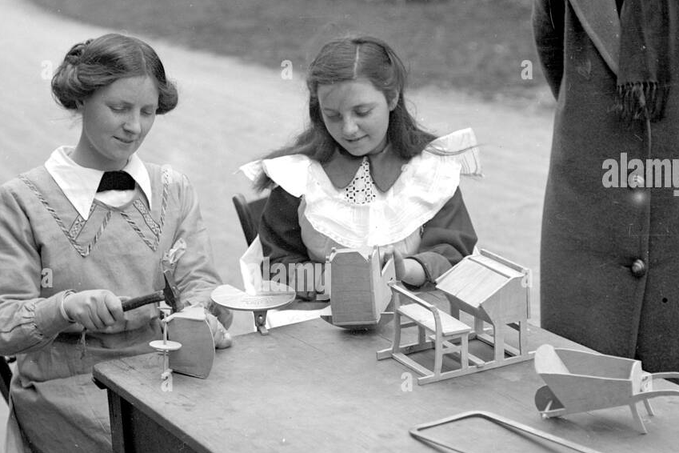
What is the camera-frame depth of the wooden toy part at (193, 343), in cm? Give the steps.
Opposite edges: (188, 307), (193, 377)
Physical span parallel to the image plane ~ 14.1 cm
Span in the image = sqrt((193 - 188)**2 + (377 - 307)**2) = 70 px
Focal length ~ 1250 px
Distance = focal length * physical span / span in the image = 1250 * 14.1 / 70 = 251.8 cm
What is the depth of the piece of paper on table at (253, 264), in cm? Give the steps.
Opposite edges: (257, 235), (257, 293)
Physical span parallel to the image plane ~ 15.2 cm
Span in the image = 293 - 235 = 58 px
Distance = focal length * physical span / span in the image = 1250 * 15.2 / 58 = 327.6 cm
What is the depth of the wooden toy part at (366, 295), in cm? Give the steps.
Opposite edges: (362, 250), (362, 330)
Physical span parallel to the image plane ~ 17.7 cm
Span in the image = 330 - 250 = 80 px
Distance = focal length * physical span / span in the image = 1250 * 17.7 / 80 = 276.6 cm
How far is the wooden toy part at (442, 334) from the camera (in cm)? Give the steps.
Opposite edges: (376, 354), (531, 353)
Physical span parallel to the image plane ~ 31.5 cm
Span in the image = sqrt((531 - 376)**2 + (354 - 353)**2) = 155 px
Distance = focal length * physical span / span in the image = 1250 * 31.5 / 155 = 254.0 cm
